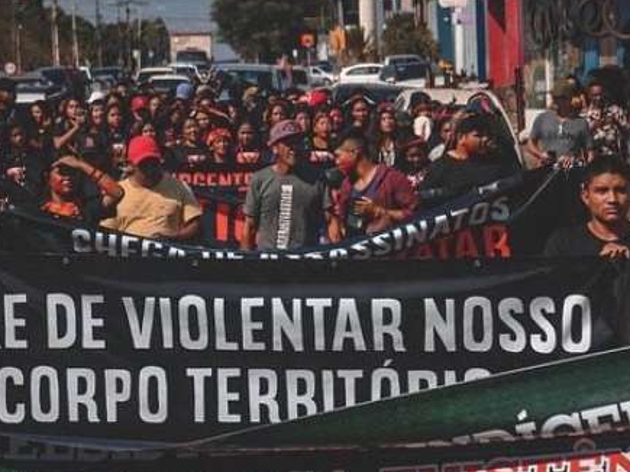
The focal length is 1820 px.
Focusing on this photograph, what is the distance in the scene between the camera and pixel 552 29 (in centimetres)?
3376

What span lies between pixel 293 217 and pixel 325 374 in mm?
4559

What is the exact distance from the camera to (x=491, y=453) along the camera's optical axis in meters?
5.69

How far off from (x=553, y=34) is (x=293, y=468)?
2873 cm

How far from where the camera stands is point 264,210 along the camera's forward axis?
36.0 ft

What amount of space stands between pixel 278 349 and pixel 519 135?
19418 mm

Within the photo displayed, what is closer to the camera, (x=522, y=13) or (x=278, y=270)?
(x=278, y=270)

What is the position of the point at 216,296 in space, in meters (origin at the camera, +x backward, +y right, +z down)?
(-6.39, -0.35, 0.21)

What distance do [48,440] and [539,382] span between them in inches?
64.7

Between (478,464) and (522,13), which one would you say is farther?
(522,13)

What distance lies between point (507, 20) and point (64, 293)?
45.9m

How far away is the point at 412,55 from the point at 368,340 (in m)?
55.7

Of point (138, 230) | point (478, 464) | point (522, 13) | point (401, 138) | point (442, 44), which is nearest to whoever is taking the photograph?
point (478, 464)

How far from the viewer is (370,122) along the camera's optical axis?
1746 cm

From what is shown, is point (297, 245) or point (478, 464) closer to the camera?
point (478, 464)

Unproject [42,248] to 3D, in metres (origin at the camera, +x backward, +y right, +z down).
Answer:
(-8.08, -1.21, 0.06)

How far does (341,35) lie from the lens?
77.8 meters

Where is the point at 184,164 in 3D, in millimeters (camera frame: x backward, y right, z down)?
(-15695, -1124, -619)

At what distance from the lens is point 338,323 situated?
6.38m

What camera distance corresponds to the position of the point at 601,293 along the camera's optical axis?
6503 millimetres

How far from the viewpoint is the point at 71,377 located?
6.31 metres

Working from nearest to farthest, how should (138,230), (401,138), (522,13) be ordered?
(138,230), (401,138), (522,13)

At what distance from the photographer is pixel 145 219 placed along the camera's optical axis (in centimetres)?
1042
